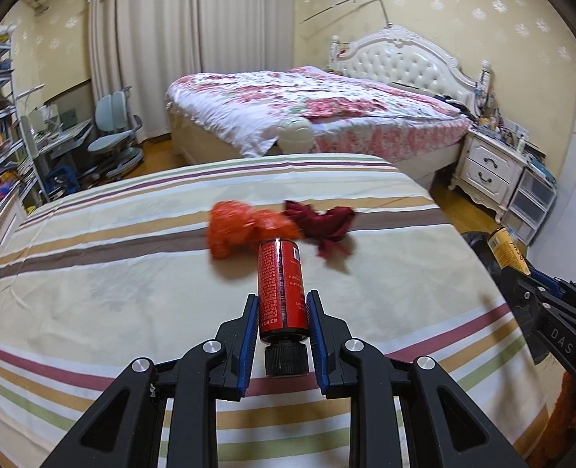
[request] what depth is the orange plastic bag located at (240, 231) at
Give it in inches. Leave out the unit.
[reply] 7.1
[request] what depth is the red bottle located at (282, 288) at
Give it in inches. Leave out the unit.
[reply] 4.3
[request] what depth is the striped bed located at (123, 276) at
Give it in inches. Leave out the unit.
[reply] 7.1
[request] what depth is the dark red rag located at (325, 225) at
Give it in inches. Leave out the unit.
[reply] 8.0
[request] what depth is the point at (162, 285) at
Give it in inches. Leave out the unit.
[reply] 6.9
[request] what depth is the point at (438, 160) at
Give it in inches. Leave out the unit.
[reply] 48.4
